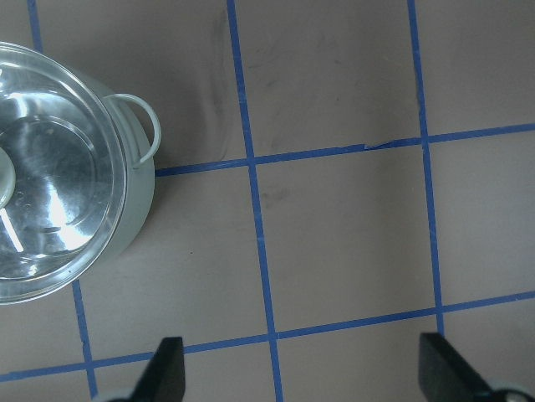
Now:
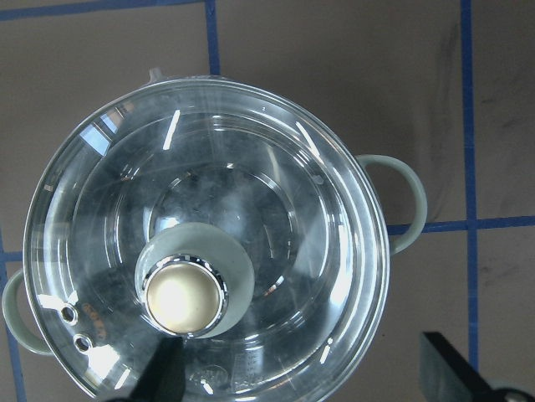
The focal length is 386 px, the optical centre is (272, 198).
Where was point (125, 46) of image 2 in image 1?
out of view
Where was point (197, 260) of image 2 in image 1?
out of view
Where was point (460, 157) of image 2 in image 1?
[236, 109]
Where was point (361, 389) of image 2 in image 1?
[178, 298]
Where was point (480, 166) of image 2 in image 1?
[252, 116]
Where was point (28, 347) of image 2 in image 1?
out of view
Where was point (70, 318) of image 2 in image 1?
out of view
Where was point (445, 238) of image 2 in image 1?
[231, 173]
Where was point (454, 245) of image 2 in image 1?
[239, 178]
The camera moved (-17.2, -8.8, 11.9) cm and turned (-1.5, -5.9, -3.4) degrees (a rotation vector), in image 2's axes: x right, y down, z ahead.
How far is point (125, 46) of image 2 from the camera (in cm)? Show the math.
Match in image 1: out of view, so can't triangulate
Depth by eye ≈ 37.4 cm
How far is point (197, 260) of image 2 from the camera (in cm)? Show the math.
Match in image 1: out of view, so can't triangulate
Depth by eye ≈ 19.9 cm
